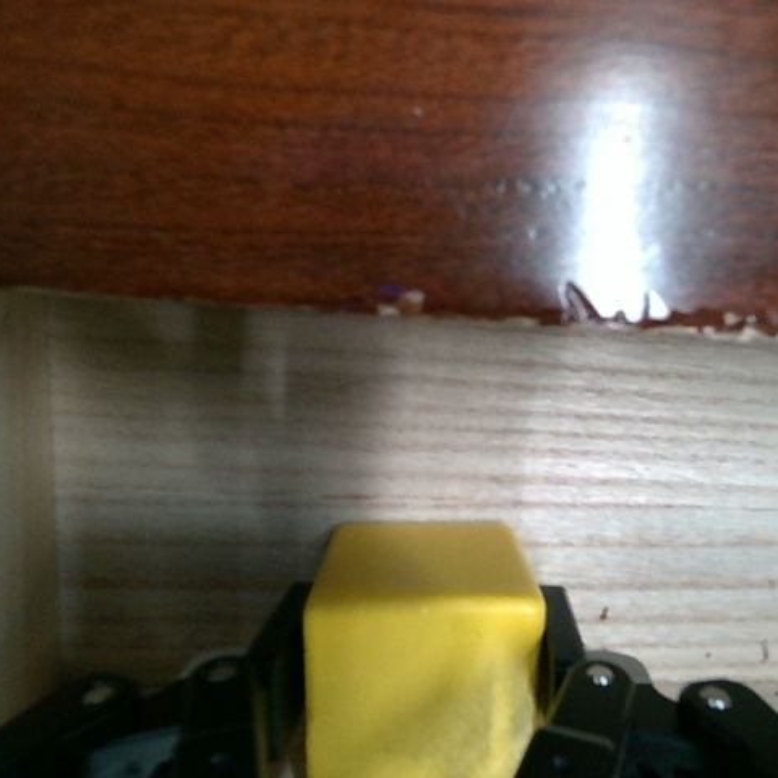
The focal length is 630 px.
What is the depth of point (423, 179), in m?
0.080
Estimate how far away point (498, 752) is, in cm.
13.1
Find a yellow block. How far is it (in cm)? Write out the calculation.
Location: (423, 641)
Edge pixels: (305, 650), (538, 650)
Size in pixels = 538 - 305 = 233 px
Actual size ≈ 4.8 cm
Depth = focal length · actual size / size in pixels = 630 · 4.8 / 233 = 13.0 cm
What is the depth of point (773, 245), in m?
0.086
